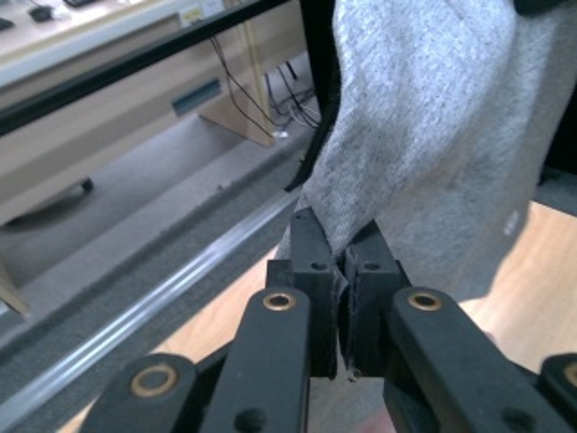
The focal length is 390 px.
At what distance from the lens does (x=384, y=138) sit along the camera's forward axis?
0.098 m

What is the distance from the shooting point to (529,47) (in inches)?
5.69

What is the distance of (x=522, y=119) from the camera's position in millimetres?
148

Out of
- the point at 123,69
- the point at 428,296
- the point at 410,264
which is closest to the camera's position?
the point at 428,296

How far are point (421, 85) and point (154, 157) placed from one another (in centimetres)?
189.0

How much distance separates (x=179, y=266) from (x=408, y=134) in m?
1.329

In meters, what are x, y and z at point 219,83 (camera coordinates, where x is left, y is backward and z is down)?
(0.265, -1.492, -0.506)

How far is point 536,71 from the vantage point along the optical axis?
145mm

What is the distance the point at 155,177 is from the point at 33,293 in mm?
656

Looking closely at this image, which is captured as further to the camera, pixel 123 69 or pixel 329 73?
pixel 329 73

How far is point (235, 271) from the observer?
4.294 feet

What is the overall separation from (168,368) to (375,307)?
4.4 cm

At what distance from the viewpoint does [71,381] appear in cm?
111.3

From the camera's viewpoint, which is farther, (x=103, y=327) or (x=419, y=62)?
(x=103, y=327)

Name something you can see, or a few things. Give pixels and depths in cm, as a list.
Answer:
- grey fabric (437, 136): 10.5 cm

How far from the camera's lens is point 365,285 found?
0.272ft

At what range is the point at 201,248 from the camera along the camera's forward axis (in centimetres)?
140.1

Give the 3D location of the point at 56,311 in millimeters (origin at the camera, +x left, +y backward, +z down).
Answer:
(770, -1293, 315)
